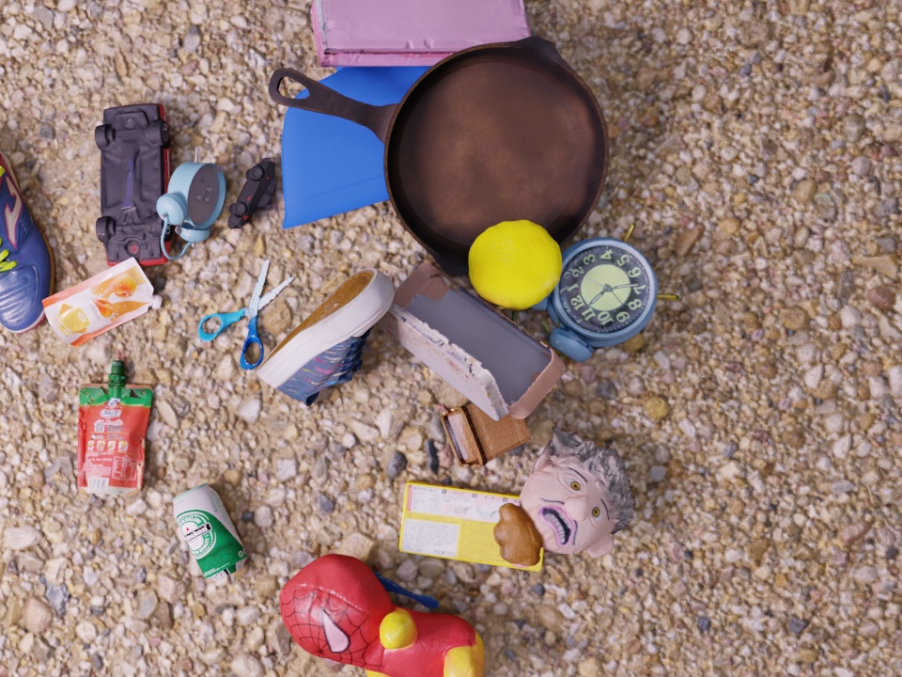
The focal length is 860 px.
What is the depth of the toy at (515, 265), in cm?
87.5
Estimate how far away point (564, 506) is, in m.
0.82
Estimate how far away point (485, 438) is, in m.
0.86
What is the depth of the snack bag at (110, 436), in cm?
98.9
